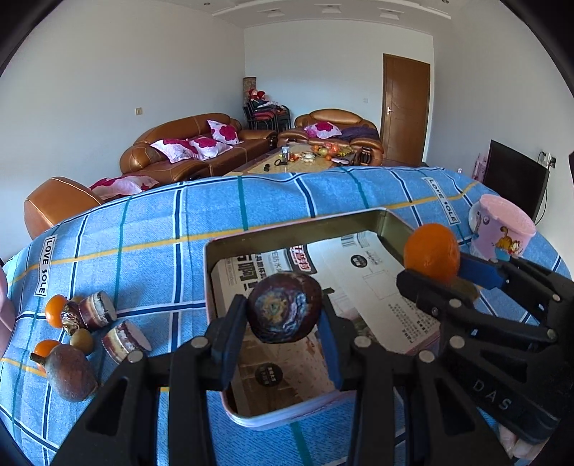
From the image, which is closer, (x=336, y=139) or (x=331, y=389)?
(x=331, y=389)

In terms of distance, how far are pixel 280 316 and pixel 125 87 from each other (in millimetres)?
2845

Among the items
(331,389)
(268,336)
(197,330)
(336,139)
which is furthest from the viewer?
(336,139)

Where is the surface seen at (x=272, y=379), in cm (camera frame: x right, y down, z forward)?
(-0.5, 9.4, 13.4)

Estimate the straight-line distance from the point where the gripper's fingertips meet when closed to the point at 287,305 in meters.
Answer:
0.03

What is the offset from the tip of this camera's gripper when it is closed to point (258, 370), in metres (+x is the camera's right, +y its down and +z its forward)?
(-0.016, 0.056, 0.009)

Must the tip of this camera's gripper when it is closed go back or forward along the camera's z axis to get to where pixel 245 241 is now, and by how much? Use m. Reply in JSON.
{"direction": "forward", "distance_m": 0.077}

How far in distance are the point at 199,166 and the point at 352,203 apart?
1.91 meters

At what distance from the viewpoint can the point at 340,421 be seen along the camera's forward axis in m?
0.11

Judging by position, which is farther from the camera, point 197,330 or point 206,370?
point 197,330

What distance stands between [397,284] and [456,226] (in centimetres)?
26.0

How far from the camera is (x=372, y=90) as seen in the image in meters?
3.00

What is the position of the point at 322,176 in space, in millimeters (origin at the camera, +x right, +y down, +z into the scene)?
(57, -95, 288)

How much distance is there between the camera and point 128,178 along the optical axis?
1.10 metres

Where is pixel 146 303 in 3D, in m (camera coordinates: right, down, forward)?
(-0.135, 0.058, 0.186)

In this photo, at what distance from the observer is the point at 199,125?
8.091 ft

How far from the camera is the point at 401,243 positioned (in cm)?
22.1

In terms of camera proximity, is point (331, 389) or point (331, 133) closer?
point (331, 389)

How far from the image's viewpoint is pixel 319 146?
6.198ft

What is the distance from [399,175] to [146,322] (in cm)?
38.6

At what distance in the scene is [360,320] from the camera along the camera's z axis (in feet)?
0.56

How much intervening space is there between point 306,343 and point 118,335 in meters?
0.15

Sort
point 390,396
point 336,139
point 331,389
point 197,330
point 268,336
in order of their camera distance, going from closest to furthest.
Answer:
point 390,396
point 268,336
point 331,389
point 197,330
point 336,139

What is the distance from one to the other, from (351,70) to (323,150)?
2.78 metres

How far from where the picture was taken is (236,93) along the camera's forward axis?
336.0 centimetres

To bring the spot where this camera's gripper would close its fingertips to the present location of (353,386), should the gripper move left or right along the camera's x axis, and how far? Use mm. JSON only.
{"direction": "right", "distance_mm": 26}

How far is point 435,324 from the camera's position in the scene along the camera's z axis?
15.3cm
